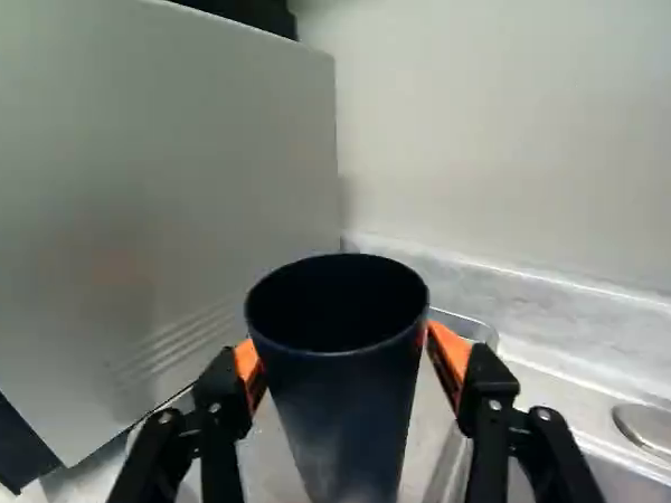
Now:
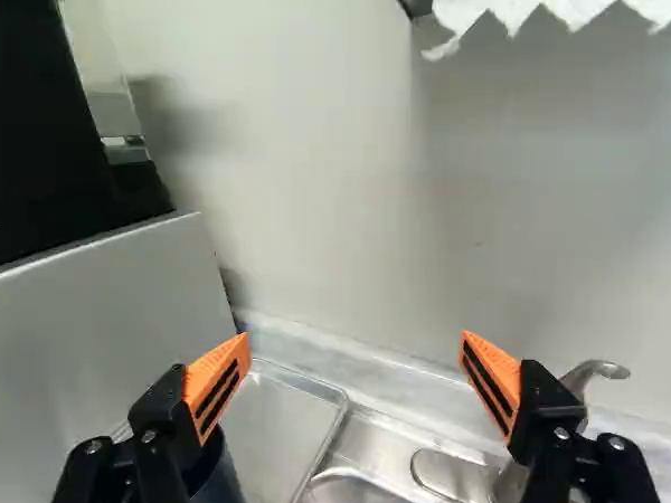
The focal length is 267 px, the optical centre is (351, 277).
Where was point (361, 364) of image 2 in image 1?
[512, 289]
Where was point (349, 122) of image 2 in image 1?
out of view
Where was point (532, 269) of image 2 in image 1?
out of view
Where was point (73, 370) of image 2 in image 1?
[174, 194]
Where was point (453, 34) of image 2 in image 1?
out of view
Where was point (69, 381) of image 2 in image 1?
[168, 208]
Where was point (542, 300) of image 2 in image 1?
out of view
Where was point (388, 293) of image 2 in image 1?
[582, 173]
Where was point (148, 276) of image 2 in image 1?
[272, 108]
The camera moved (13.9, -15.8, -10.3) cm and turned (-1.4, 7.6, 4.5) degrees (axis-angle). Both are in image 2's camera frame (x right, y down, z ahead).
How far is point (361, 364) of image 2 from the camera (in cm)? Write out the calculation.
Same point in image 1: (512, 289)
Lens distortion: small
Without the rotation = (512, 289) rotated by (1.4, -7.6, -4.5) degrees = (467, 271)
Disparity in x = 467 - 361 = 106 px
Pixels from centre = 467 - 351 = 116 px
Depth = (focal length × move right - pixels from centre × move ahead) / disparity = (267 × 13.9 - 116 × (-10.3)) / 106 = (3711.3 - (-1194.8)) / 106 = 4906.1 / 106 = 46.3 cm
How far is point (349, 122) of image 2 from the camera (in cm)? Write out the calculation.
Same point in image 1: out of view, so can't triangulate
Depth by eye ≈ 31.8 cm
